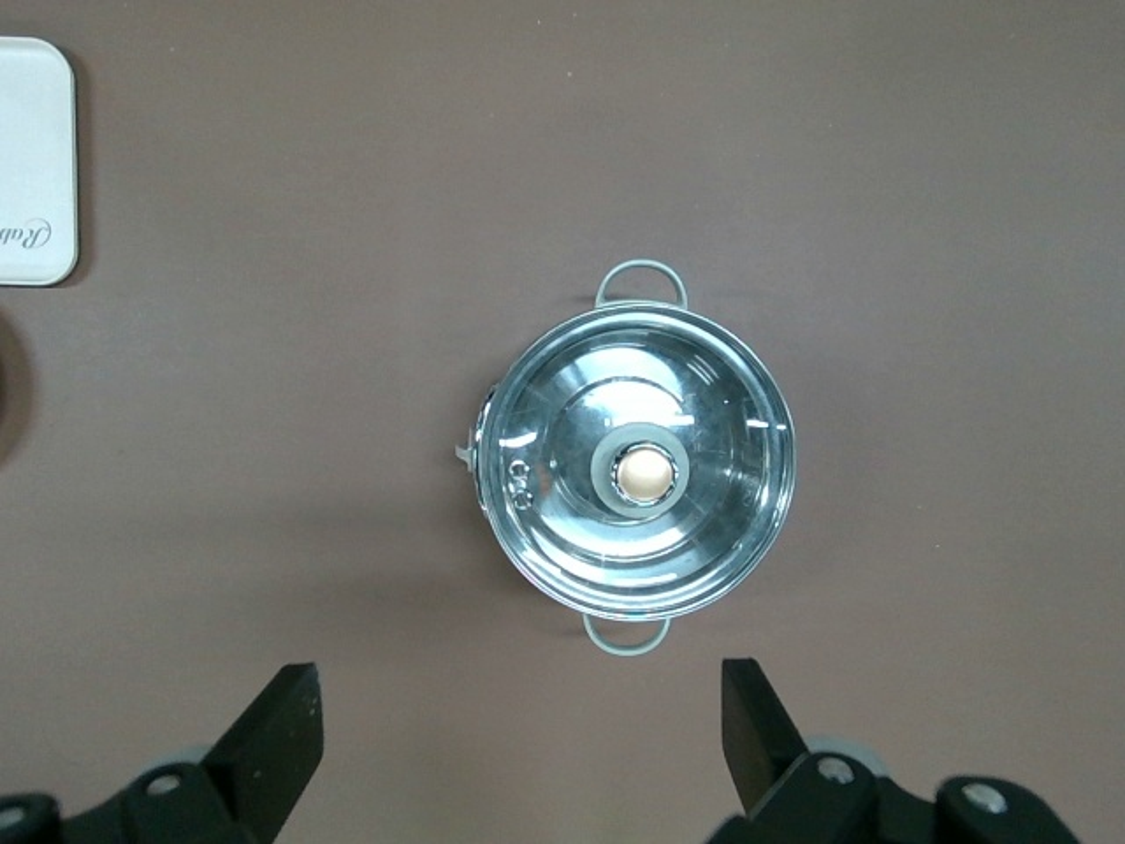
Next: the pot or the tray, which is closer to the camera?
pot
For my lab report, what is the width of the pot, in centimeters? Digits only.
25.3
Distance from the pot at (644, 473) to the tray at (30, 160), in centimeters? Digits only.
63.1
